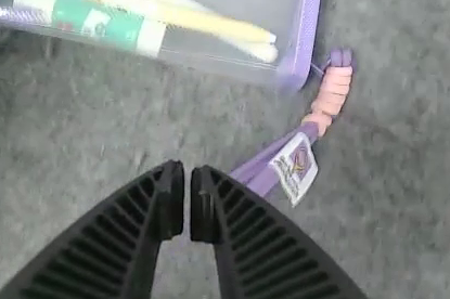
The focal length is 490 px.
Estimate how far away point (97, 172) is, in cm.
27.5
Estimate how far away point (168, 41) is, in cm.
28.5
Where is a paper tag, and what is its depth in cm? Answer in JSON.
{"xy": [294, 163], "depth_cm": 29.0}
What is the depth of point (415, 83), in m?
0.307
